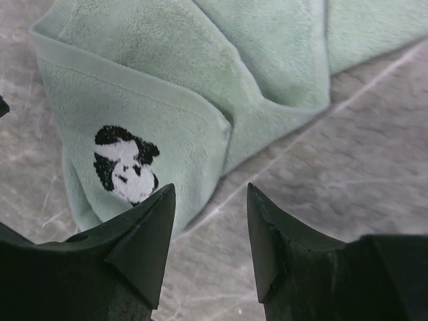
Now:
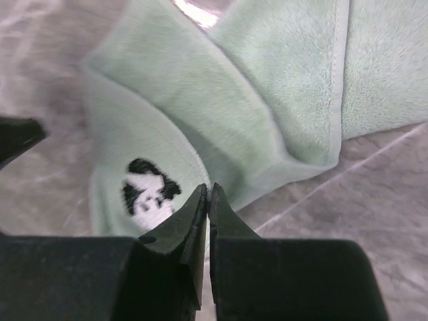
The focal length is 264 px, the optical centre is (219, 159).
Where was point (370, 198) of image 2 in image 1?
[358, 146]
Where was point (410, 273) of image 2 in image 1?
[408, 229]
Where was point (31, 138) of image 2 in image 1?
moved
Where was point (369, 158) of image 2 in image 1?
[353, 97]
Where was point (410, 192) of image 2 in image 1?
[404, 135]
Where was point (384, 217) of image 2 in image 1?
[375, 167]
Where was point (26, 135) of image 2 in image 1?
moved
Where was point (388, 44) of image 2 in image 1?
out of view
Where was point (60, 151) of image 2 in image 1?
[26, 126]
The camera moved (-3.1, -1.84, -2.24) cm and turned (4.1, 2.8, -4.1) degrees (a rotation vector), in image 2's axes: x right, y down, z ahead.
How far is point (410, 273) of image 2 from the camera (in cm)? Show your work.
Same point in image 1: (408, 229)
Lens distortion: small
With the camera's turn undone = (408, 229) rotated by (-4.1, -2.8, 4.1) degrees = (387, 260)
Disparity in x = 387 - 410 = -23 px
Pixels from centre = 387 - 219 = 168 px
Depth = (focal length * move right - pixels from centre * move ahead) / disparity = (264 * (-3.1) - 168 * (-2.24)) / (-23) = (-818.4 - (-376.32)) / (-23) = -442.08 / (-23) = 19.2 cm
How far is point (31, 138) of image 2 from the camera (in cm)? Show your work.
Same point in image 1: it moved, so can't triangulate
Depth ~ 15.8 cm
